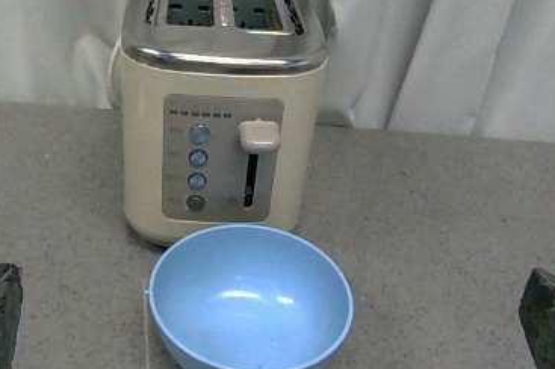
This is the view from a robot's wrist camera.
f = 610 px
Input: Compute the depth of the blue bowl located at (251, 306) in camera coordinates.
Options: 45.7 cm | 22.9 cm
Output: 45.7 cm
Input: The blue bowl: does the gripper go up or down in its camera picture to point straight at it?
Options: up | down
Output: down
